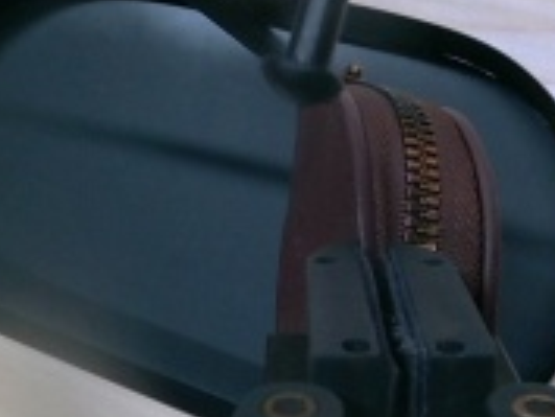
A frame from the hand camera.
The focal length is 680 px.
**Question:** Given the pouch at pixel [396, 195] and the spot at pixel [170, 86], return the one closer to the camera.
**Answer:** The pouch at pixel [396, 195].

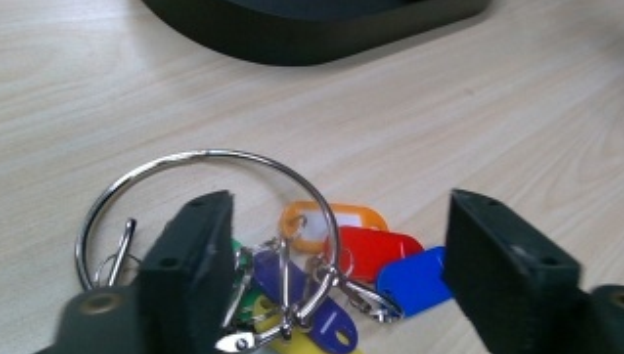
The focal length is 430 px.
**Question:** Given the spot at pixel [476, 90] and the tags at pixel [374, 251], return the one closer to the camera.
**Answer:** The tags at pixel [374, 251].

